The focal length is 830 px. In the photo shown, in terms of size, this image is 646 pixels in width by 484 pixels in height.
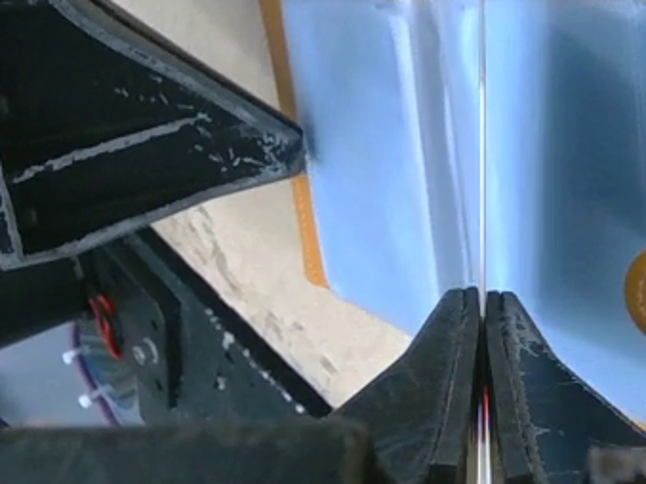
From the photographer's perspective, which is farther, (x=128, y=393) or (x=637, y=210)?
(x=128, y=393)

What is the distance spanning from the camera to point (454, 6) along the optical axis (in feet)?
0.606

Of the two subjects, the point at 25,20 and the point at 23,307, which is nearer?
the point at 25,20

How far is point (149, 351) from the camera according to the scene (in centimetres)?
43.5

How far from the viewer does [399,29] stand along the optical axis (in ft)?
0.654

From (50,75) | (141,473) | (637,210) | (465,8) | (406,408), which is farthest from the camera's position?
(50,75)

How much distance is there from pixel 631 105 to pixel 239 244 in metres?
0.214

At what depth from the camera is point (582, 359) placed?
189 millimetres

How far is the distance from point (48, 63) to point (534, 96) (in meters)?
0.114

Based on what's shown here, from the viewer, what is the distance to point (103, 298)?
0.460 meters

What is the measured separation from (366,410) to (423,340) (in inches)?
1.01

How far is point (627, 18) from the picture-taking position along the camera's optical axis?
5.72 inches

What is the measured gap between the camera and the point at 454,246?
21.4 cm

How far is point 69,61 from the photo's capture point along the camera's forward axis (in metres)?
0.208

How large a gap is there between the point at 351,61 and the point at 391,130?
22mm

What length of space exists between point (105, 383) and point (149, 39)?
35.3 centimetres

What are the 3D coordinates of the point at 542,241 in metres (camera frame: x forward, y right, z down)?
(0.186, 0.050, 0.000)

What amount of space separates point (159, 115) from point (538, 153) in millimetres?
101

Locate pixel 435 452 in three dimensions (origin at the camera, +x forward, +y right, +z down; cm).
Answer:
(7.6, 1.0, 1.9)

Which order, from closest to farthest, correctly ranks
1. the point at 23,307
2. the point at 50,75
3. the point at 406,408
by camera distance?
the point at 406,408 < the point at 50,75 < the point at 23,307

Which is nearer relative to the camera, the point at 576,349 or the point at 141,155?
the point at 576,349

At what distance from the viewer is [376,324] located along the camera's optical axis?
10.90 inches

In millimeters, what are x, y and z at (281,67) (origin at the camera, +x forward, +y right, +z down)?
(259, -12, -54)
